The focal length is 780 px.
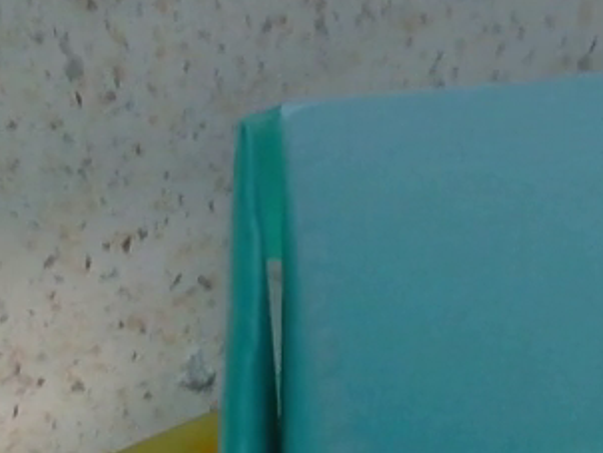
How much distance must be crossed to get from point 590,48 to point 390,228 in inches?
5.19

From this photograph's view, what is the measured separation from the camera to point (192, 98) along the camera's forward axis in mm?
168

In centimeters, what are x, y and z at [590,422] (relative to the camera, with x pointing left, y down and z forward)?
(-1.9, 1.3, 5.2)

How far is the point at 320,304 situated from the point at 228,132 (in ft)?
0.377

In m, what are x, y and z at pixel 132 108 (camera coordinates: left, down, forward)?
(0.037, -0.026, 0.167)

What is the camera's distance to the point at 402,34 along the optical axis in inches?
6.71

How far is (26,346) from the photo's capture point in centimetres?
16.8

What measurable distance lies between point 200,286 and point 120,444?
1.50 inches

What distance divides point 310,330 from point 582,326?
0.063ft

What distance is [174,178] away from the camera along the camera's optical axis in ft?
0.552

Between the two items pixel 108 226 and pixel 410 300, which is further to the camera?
pixel 108 226

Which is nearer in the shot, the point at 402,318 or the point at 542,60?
the point at 402,318

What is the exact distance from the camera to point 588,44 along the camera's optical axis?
0.174 metres

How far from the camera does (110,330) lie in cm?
16.9

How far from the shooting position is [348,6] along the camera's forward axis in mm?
169

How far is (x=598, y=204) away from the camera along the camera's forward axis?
0.064m

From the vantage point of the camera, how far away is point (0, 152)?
0.165 metres

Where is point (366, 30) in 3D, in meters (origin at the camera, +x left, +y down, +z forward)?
(-0.014, -0.043, 0.170)
